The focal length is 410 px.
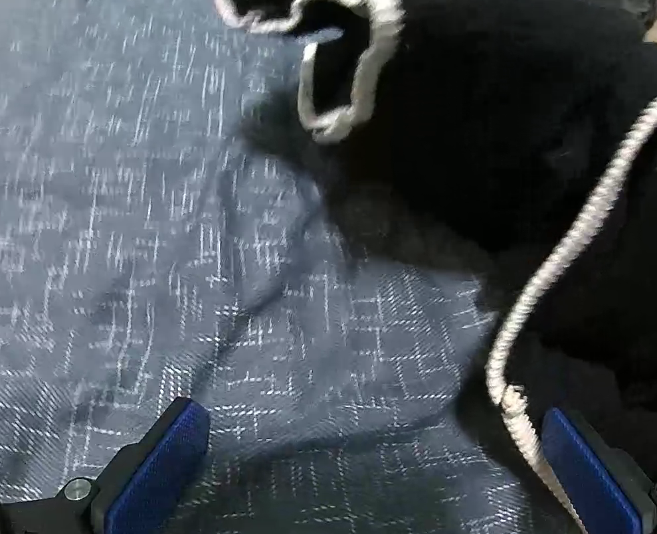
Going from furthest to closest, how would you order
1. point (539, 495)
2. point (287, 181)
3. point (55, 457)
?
point (287, 181) → point (539, 495) → point (55, 457)

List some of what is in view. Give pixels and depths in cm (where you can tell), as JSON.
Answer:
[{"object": "blue bed", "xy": [73, 227], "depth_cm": 13.0}, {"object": "black garment", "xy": [538, 147]}]

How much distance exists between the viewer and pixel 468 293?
162mm

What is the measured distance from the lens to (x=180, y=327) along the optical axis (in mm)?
124

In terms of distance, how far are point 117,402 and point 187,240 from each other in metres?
0.06

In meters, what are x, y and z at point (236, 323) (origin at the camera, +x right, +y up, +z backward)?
(-0.030, -0.018, -0.130)

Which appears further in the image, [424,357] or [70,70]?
[70,70]

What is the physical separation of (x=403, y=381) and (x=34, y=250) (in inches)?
5.54

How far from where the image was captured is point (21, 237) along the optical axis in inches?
4.76

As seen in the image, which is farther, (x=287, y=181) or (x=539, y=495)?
(x=287, y=181)

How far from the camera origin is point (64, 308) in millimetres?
115

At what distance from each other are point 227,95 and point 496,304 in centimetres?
15.9

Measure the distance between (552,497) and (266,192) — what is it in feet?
0.52

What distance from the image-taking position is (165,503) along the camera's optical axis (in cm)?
7.8

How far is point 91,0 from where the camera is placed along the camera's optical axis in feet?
0.70

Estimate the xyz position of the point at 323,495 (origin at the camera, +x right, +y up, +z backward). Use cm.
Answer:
(-0.3, -6.5, -10.4)

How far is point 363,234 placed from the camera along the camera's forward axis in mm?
165

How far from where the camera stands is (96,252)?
128 millimetres
